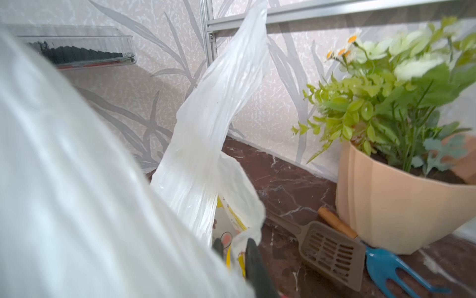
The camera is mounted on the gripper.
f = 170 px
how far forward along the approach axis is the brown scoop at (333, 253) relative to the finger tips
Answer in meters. The brown scoop at (333, 253) is 0.144 m ahead.
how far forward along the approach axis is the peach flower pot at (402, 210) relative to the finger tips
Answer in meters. The peach flower pot at (402, 210) is 0.127 m ahead.
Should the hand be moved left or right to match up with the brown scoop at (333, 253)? Going by the photo, right.
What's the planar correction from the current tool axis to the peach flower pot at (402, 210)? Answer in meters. To center the peach flower pot at (402, 210) on the tool axis, the gripper moves 0.255 m to the right and 0.100 m down.
